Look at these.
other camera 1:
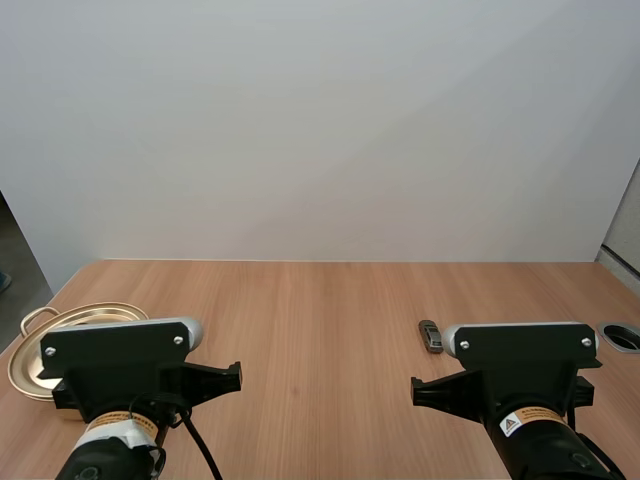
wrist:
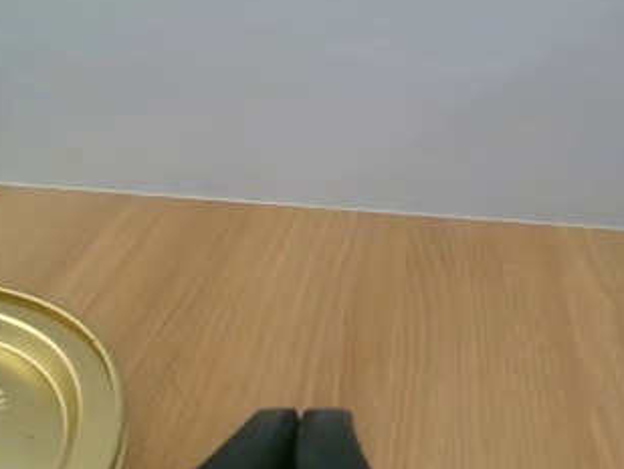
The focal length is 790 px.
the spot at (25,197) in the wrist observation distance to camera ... 0.536 m
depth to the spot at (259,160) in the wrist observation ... 0.510 m
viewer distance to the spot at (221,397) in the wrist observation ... 0.353 m
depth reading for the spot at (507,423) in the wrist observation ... 0.332 m
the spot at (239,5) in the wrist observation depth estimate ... 0.462 m
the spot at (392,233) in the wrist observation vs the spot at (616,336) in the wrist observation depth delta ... 0.097 m
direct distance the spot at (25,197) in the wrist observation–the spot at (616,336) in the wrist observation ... 0.381 m
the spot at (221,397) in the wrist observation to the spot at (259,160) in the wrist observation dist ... 0.197 m
